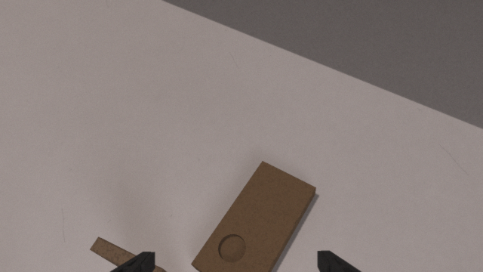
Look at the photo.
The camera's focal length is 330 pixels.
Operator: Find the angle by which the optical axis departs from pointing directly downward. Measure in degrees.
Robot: 36
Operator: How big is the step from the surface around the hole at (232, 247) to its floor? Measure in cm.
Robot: 0.4
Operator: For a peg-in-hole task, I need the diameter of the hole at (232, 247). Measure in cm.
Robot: 2.0
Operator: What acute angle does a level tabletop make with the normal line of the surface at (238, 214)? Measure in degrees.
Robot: 90
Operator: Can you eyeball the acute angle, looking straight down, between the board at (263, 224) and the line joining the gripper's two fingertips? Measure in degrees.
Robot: 56
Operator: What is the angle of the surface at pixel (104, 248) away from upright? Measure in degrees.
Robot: 90
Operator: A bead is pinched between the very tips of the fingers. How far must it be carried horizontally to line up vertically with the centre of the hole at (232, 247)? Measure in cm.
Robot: 3.1
